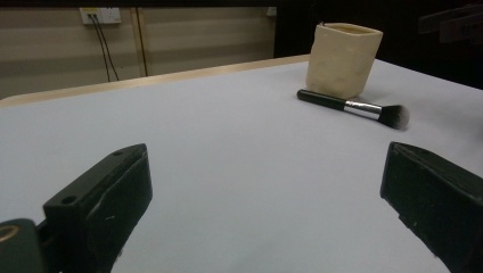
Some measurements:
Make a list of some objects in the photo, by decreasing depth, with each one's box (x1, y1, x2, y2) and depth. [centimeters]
white power outlet: [80, 8, 121, 25]; 120.4 cm
beige ceramic cup: [306, 23, 383, 99]; 36.7 cm
black makeup brush: [297, 90, 409, 129]; 34.3 cm

